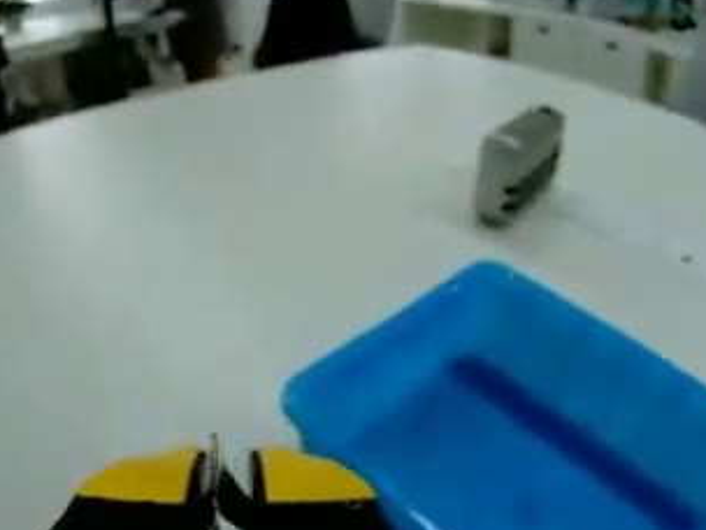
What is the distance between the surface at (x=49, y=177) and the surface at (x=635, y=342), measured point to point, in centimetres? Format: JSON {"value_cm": 46.9}
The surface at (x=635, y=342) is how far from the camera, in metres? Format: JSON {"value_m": 0.180}
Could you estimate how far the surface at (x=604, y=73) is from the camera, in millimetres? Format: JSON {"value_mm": 2006}
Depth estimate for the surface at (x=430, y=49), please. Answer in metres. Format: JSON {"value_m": 0.975}
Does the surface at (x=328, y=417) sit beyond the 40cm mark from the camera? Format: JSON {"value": false}
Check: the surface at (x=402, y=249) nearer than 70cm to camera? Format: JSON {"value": true}
